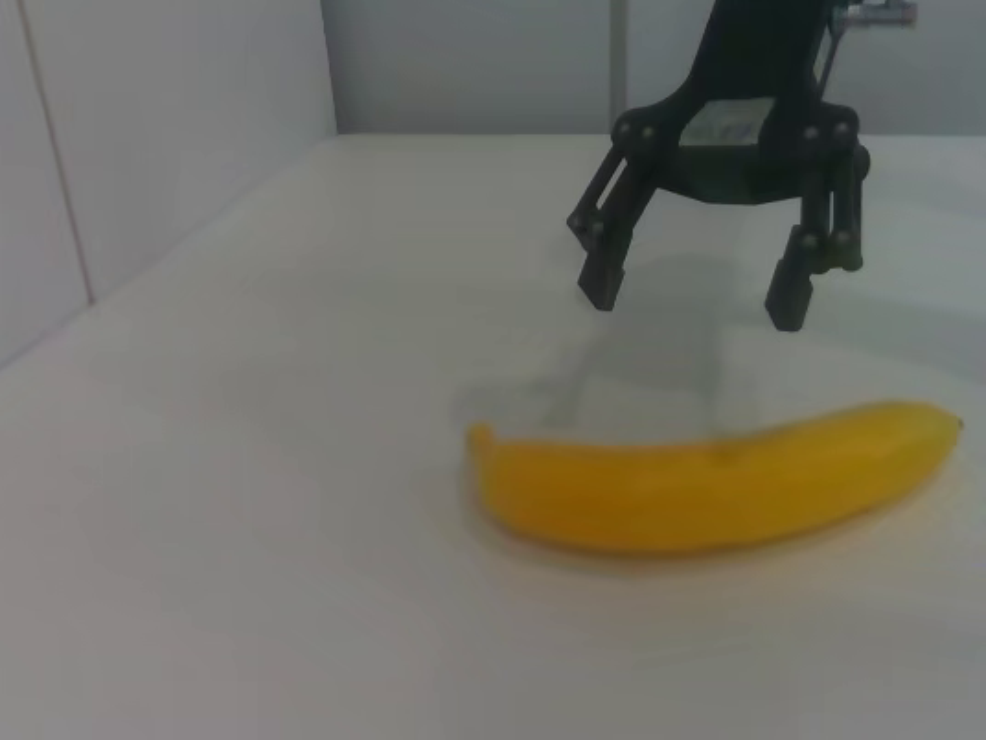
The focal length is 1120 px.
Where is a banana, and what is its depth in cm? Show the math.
Location: (710, 485)
Edges: (479, 497), (936, 470)
Size in the image = √((936 − 479)² + (497 − 470)²) = 458 px
True size ≈ 16.9 cm
Depth = focal length × true size / size in the image = 1120 × 16.9 / 458 = 41.3 cm
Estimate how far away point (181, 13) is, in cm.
71.4
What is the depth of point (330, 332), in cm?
59.7
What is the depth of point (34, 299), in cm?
60.7
